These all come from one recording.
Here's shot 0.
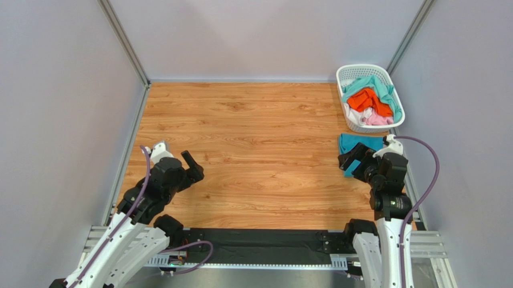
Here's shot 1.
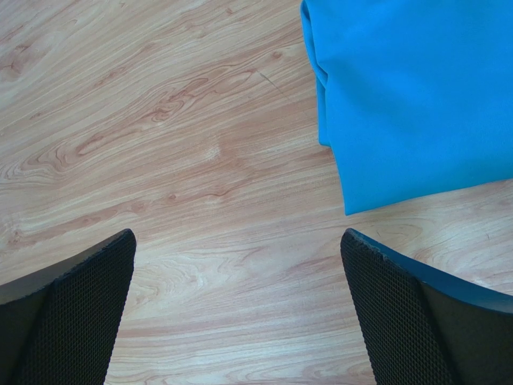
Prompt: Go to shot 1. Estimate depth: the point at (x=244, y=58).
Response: Looks like 356mm.

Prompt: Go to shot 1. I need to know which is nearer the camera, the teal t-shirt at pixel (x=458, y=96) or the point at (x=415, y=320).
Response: Going with the point at (x=415, y=320).

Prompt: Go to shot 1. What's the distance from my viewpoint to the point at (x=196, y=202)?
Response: It's about 359mm away.

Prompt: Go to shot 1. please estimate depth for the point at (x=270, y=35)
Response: Close to 347mm.

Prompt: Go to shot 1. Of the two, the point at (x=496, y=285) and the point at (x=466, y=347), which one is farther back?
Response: The point at (x=496, y=285), I'd say.

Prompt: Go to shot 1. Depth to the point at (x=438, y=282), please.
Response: Roughly 88mm.

